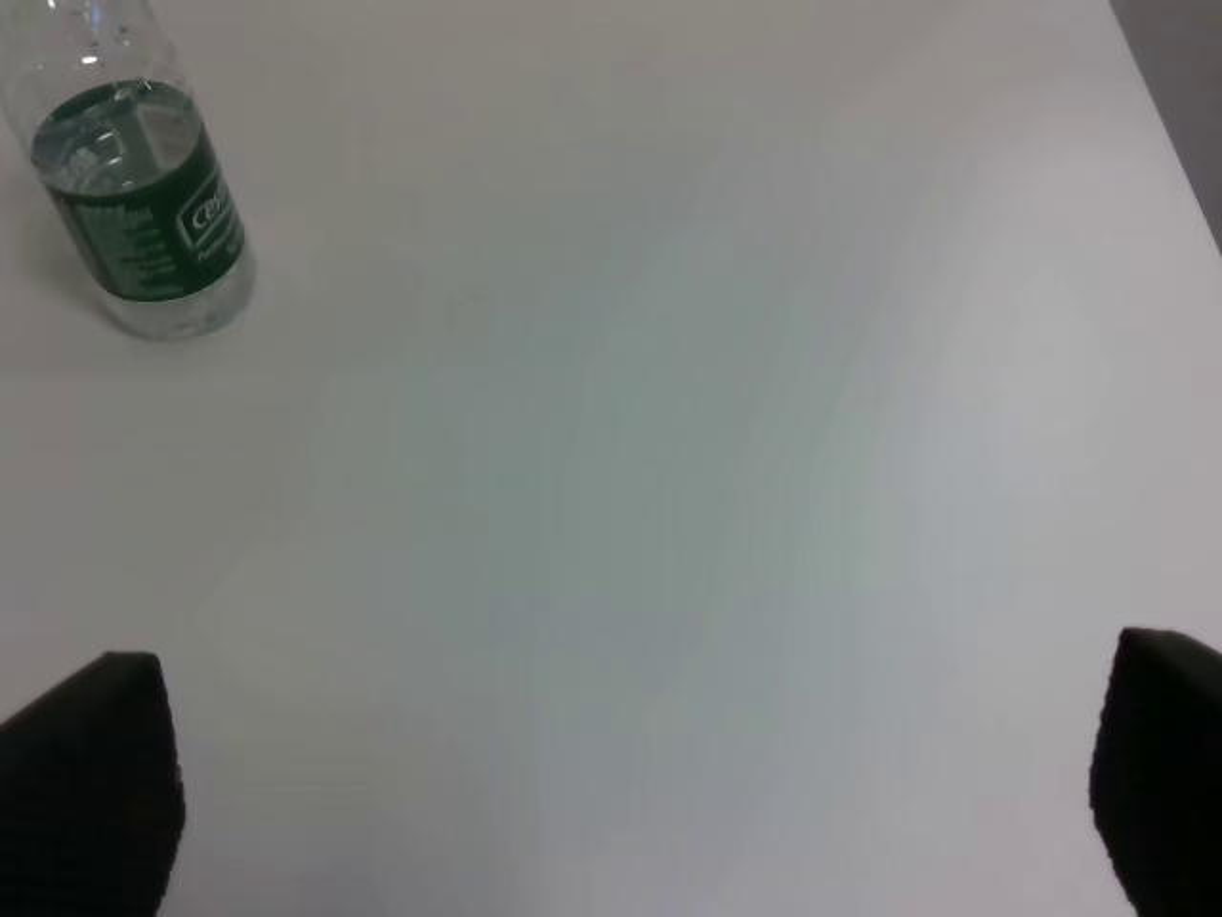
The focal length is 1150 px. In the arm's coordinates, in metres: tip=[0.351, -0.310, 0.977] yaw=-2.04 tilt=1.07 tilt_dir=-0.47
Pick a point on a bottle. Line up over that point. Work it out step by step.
Bottle: at (100, 106)
Spot straight below the gripper: below the image
Gap right in the image: about -0.165 m
Gap up in the image: about 0.273 m
Image right, in the arm's axes = (cos(yaw), sin(yaw)) = (cos(-2.04), sin(-2.04)) = (-0.452, -0.892)
Image up, in the arm's axes = (-sin(yaw), cos(yaw)) = (0.892, -0.452)
Move = gap right * image right + gap up * image up = -0.165 * (-0.452, -0.892) + 0.273 * (0.892, -0.452) = (0.318, 0.024) m
Target = tip + move = (0.351, -0.310) + (0.318, 0.024) = (0.669, -0.286) m
Length of the move = sqrt(0.318^2 + 0.024^2) = 0.319 m
Lined up before the move (within 0.02 m)? 0.319 >= 0.02, so no
